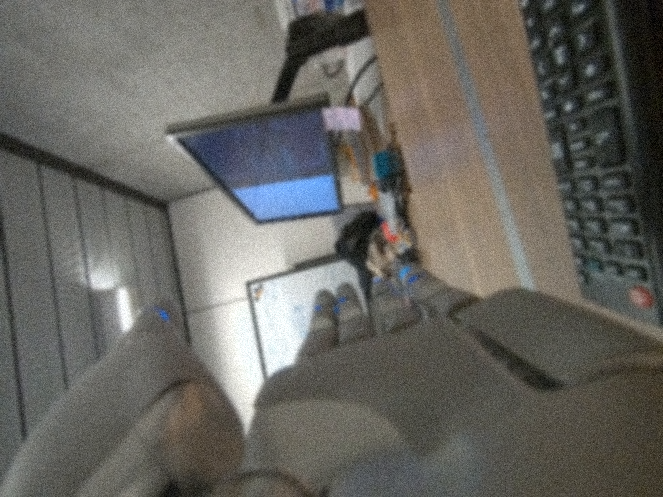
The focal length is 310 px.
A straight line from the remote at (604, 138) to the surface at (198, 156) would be 789 mm long.
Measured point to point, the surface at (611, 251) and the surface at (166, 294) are 2541 mm apart.
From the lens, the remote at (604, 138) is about 134 mm away.
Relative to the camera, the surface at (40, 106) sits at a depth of 1233 mm.
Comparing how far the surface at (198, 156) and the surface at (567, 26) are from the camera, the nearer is the surface at (567, 26).
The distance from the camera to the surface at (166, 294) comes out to 2233 mm.
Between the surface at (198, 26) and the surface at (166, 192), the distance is 1484 mm.
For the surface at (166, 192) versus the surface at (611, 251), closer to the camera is the surface at (611, 251).
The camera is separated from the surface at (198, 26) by 1115 mm.
